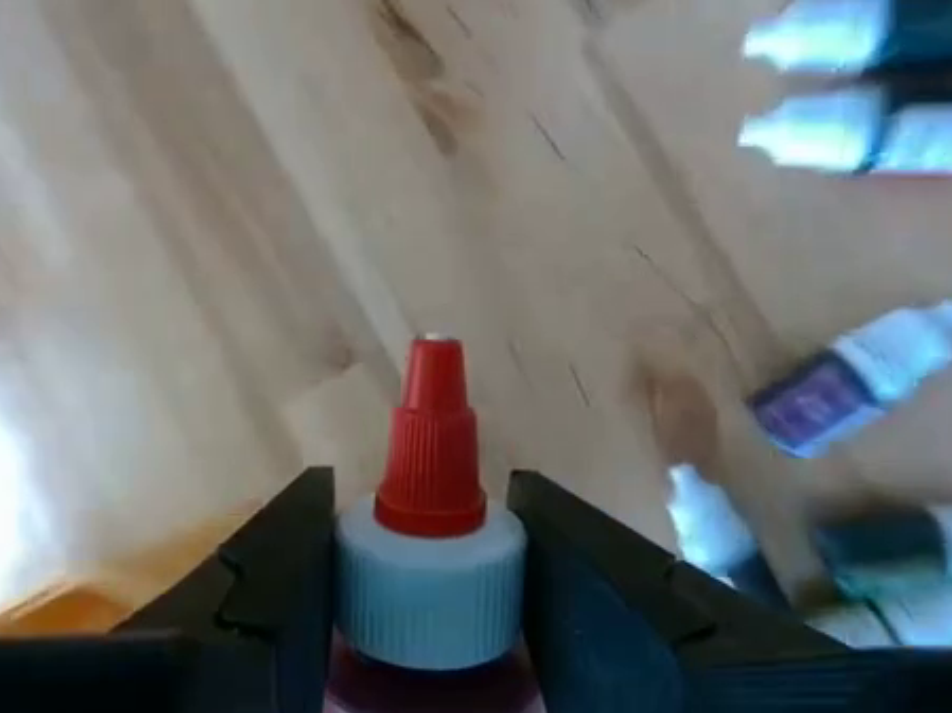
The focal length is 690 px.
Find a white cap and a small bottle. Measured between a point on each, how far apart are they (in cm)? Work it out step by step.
White cap: at (817, 134), depth ≈ 15.0 cm
Small bottle: at (864, 374), depth ≈ 14.9 cm
Offset across the image ≈ 5.4 cm
Depth offset = 15.0 - 14.9 = 0.1 cm
Total distance = √(offset across the image² + depth offset²) = √(5.4² + 0.1²) = 5.4 cm
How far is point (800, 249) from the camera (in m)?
0.161
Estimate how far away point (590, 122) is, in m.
0.173
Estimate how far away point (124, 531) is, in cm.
25.7
